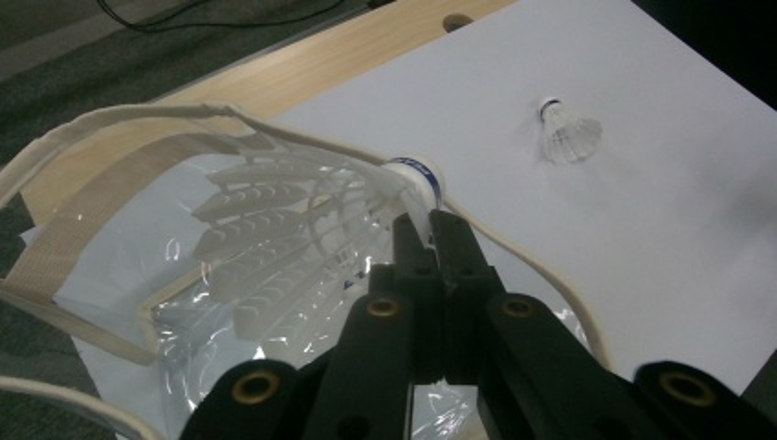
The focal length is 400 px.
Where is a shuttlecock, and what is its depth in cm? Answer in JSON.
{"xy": [572, 132], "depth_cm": 45.1}
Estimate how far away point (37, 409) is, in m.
0.937
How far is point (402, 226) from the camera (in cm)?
12.5
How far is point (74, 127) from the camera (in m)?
0.217
